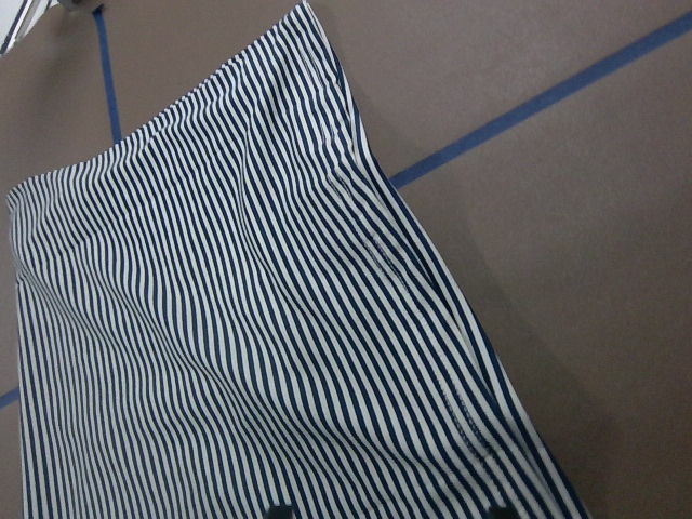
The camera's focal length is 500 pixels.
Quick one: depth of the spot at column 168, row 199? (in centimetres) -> Around 37.7 centimetres.
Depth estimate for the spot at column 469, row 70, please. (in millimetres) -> It's about 301 millimetres away.
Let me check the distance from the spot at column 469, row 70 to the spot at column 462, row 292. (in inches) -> 5.4 inches or so.
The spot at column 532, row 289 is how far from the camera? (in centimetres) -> I'd say 25.0 centimetres.
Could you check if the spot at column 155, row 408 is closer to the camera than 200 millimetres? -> No
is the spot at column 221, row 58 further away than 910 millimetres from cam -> No
